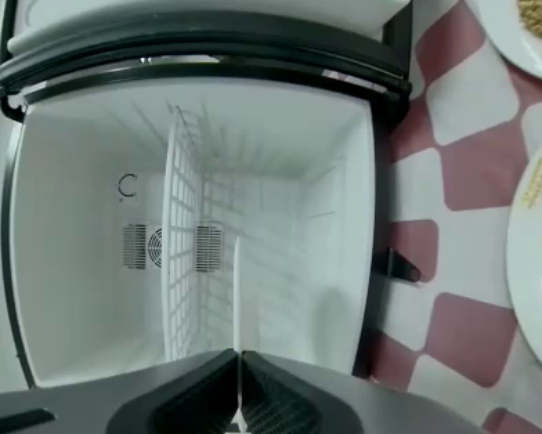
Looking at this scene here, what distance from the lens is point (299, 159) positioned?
1.197ft

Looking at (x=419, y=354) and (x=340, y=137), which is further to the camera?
(x=340, y=137)

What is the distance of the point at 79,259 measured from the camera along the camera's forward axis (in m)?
0.254

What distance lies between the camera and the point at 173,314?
223mm

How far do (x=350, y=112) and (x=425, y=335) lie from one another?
246 mm

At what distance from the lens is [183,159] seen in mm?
264

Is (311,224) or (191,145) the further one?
(311,224)

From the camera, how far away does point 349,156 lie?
0.254 m

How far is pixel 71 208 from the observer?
0.240 metres

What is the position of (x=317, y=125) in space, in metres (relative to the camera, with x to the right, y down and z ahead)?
(0.059, -0.116, 0.261)

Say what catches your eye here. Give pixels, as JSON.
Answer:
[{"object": "plate", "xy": [528, 307]}]

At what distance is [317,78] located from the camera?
211 mm

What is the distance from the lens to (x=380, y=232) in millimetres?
218

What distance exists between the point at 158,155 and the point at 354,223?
0.332 m

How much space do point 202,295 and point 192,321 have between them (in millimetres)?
55

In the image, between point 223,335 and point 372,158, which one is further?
point 223,335

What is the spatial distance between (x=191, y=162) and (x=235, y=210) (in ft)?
0.414

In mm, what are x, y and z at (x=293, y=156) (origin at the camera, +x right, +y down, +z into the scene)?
(39, -102, 358)
